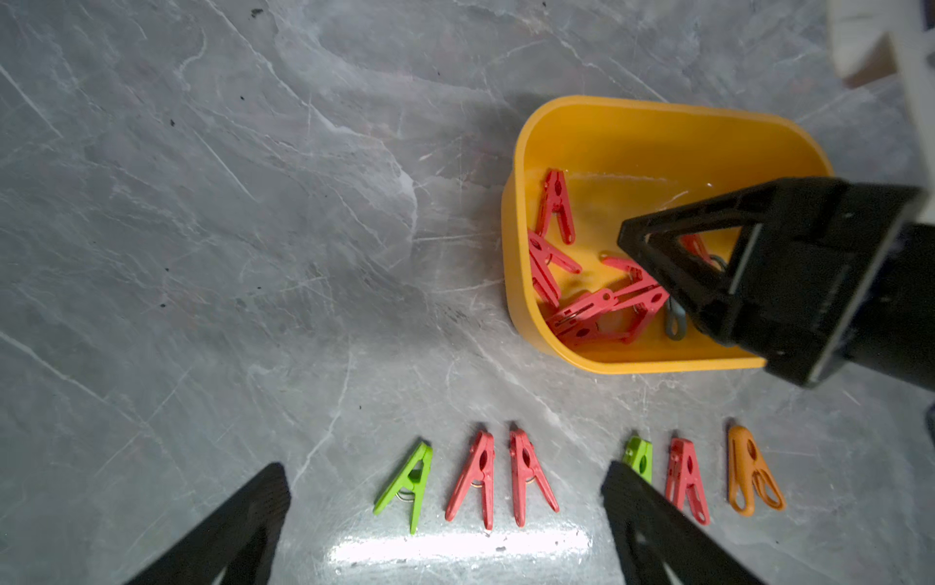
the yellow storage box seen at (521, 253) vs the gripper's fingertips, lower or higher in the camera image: Higher.
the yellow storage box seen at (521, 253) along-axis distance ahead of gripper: 11.3 cm.
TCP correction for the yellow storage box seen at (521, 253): 3.9 cm right and 2.4 cm up.
